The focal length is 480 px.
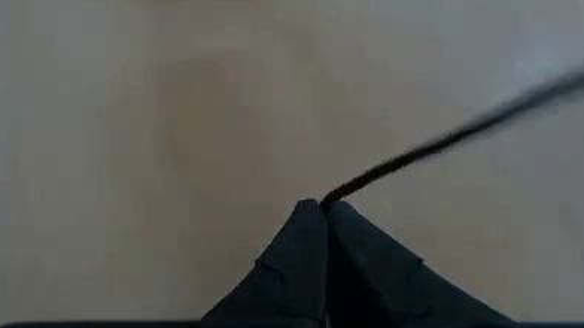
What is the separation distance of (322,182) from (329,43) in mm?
52

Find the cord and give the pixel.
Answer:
[335,191]

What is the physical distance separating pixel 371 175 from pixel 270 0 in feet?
0.25

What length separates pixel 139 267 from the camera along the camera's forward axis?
0.11 metres

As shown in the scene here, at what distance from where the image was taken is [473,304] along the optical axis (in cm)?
6.4

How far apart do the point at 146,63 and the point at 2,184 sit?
0.05 metres

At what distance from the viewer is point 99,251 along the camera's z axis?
11.0 cm

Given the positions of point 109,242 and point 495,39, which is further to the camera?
point 495,39

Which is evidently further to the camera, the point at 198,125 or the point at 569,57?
the point at 569,57

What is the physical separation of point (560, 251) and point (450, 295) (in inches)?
2.58

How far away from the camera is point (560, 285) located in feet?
0.36

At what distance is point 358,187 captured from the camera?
0.405 feet

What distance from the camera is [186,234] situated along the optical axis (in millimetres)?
114

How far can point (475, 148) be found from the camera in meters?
0.13

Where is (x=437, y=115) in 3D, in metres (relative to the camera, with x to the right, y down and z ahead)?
(0.041, -0.014, 0.138)

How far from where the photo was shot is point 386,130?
5.29 inches

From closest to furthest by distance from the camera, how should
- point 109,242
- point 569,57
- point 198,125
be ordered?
point 109,242, point 198,125, point 569,57

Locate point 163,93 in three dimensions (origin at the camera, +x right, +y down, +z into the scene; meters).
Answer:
(-0.037, -0.020, 0.138)
